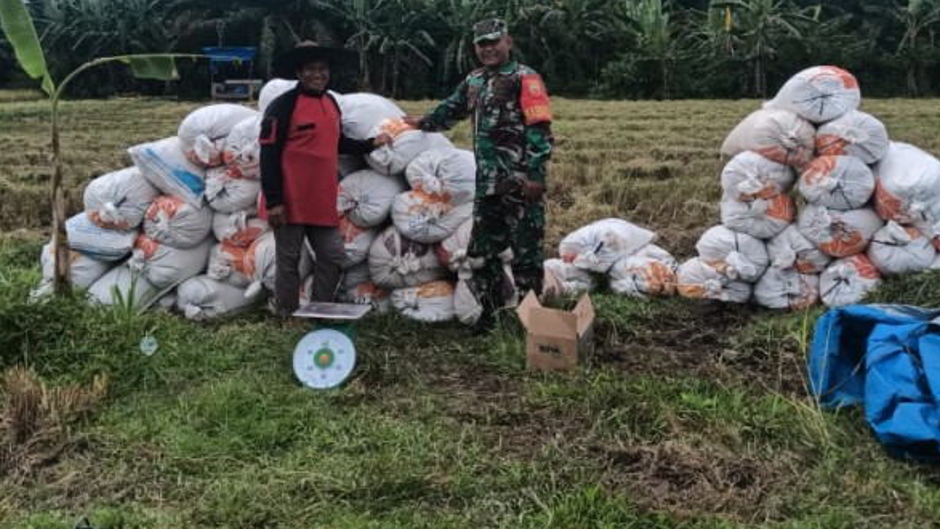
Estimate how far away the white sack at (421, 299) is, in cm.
569.5
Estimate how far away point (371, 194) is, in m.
5.730
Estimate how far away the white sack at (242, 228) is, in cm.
578.1
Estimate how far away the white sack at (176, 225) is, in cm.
571.5
